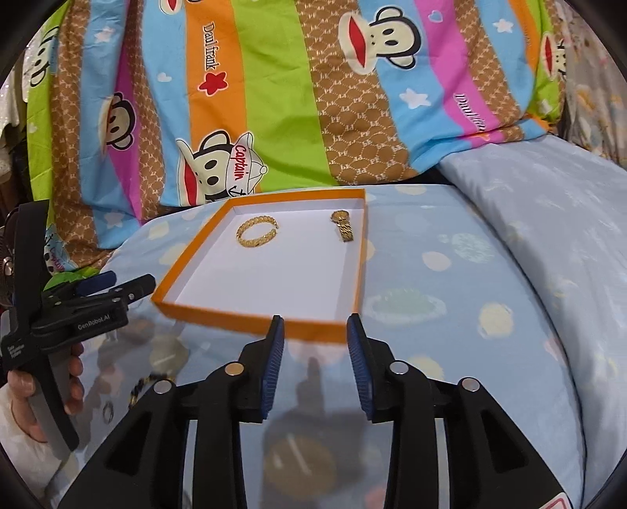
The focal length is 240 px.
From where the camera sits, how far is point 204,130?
422 mm

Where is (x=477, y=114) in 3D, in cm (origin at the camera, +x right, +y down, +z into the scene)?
(35.0, -32.2, 36.2)

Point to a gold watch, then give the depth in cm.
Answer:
[344, 229], 27.6 cm

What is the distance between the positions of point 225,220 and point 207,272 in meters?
0.10

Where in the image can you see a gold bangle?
(251, 244)

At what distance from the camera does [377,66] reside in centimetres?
37.8

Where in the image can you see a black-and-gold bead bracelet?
(137, 389)

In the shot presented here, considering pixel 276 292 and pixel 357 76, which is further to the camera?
pixel 357 76

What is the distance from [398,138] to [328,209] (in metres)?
0.20

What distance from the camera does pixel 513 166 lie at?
27.9cm

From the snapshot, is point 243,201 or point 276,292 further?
point 243,201

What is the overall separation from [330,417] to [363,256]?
15.5 cm

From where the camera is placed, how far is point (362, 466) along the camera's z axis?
110 millimetres

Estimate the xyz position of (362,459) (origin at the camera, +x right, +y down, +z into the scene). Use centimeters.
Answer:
(3.0, 12.3, 11.4)

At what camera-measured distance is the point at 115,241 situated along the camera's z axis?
502 mm

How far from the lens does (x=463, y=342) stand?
0.16 meters

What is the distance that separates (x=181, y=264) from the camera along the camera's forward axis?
0.26m

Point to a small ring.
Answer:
[108, 411]

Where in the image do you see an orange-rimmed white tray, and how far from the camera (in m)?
(255, 319), 0.179 m

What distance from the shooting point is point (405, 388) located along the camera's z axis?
0.210 ft

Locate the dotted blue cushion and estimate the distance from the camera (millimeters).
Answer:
(451, 293), 193 millimeters

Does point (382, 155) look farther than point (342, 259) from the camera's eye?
Yes

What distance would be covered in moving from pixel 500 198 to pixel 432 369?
9.14 inches
